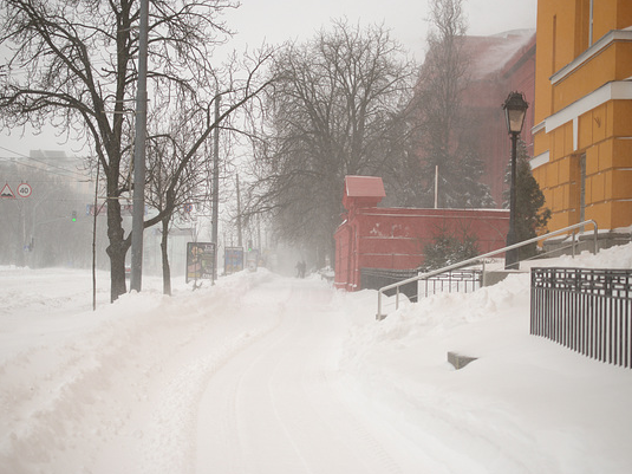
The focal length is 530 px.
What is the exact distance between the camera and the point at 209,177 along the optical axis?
69.9 feet

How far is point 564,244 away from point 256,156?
10.2 meters

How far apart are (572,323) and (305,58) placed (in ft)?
102

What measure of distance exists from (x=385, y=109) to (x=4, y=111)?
23.9 metres

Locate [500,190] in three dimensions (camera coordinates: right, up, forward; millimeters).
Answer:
(15897, 3978, 45925)

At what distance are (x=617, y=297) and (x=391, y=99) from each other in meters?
32.0

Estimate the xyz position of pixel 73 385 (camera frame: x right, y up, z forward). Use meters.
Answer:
(-2.63, -1.62, 5.82)

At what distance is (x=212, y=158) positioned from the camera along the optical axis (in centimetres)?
2123

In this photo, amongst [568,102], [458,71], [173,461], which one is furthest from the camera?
[458,71]

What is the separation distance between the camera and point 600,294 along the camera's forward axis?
5.51 m

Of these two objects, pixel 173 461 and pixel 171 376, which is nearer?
pixel 173 461

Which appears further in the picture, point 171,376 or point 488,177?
point 488,177

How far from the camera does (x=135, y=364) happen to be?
7982mm

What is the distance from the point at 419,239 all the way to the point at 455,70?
81.5ft

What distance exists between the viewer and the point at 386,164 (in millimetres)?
33642

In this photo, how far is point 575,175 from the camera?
13.7m

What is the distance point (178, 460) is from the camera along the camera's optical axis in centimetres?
480

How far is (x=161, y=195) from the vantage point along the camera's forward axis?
19.4 m

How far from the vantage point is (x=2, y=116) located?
14.9 metres

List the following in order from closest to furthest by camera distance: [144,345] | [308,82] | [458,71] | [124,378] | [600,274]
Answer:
[600,274]
[124,378]
[144,345]
[308,82]
[458,71]

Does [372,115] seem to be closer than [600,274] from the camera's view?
No

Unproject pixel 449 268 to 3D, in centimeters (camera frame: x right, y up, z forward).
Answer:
(275, -66, 1096)

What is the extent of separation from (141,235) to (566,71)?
11.7 metres
